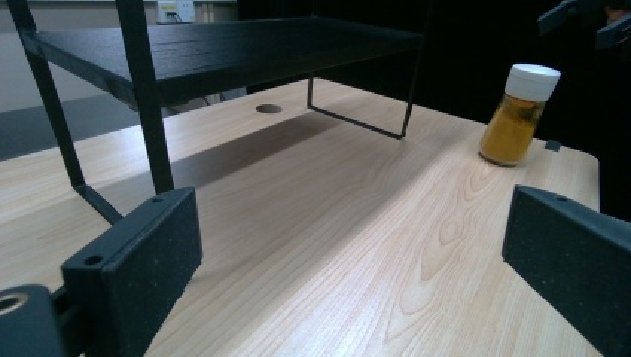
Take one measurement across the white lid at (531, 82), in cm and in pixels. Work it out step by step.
True size ~ 5.8 cm
Edges: (526, 99), (537, 66)
Size in pixels = sqrt((537 - 526)**2 + (99 - 66)**2) = 35 px
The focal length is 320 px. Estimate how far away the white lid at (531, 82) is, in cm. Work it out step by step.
Depth = focal length * true size / size in pixels = 320 * 5.8 / 35 = 53.0 cm
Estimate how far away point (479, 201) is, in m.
0.495
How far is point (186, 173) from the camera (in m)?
0.493
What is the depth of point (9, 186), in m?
0.426
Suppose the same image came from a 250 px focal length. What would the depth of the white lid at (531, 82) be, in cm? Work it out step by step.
Depth = focal length * true size / size in pixels = 250 * 5.8 / 35 = 41.4 cm
